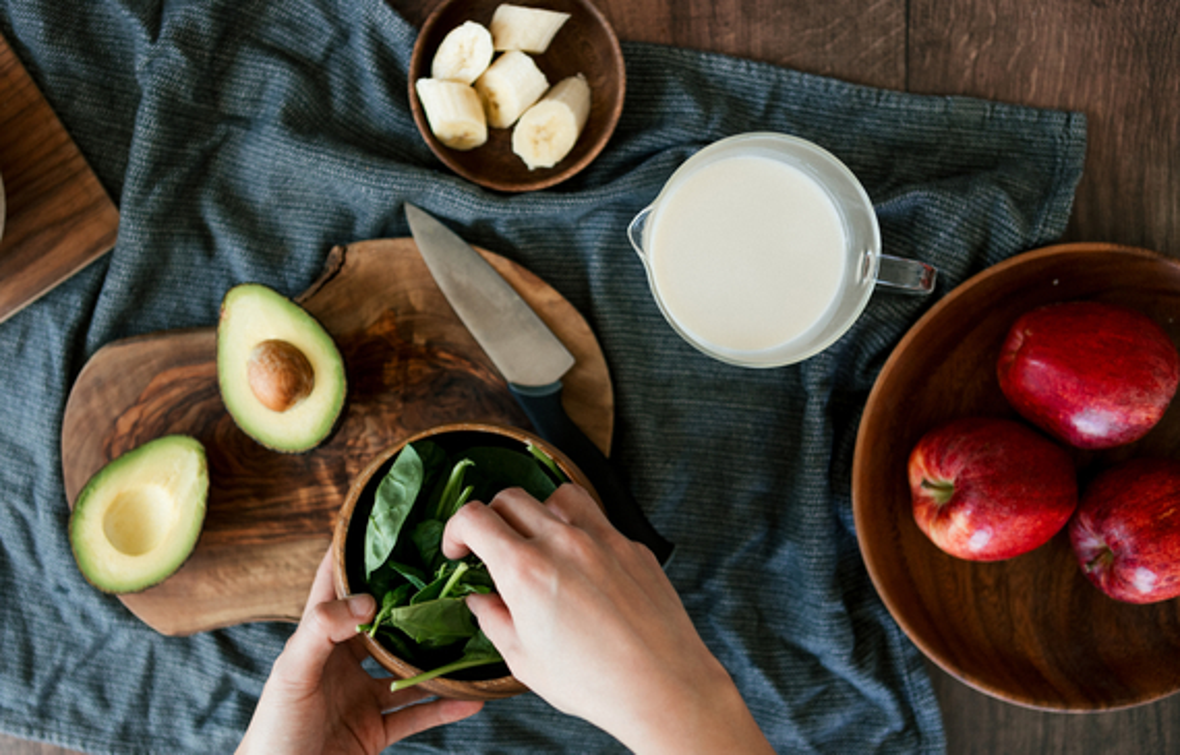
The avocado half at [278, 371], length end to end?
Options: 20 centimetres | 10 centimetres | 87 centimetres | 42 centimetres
10 centimetres
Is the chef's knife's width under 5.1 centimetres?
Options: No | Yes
Yes
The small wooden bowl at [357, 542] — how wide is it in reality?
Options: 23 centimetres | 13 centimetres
13 centimetres
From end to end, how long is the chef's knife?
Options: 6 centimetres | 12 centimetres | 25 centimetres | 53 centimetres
25 centimetres
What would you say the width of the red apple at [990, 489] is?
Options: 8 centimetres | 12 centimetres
8 centimetres
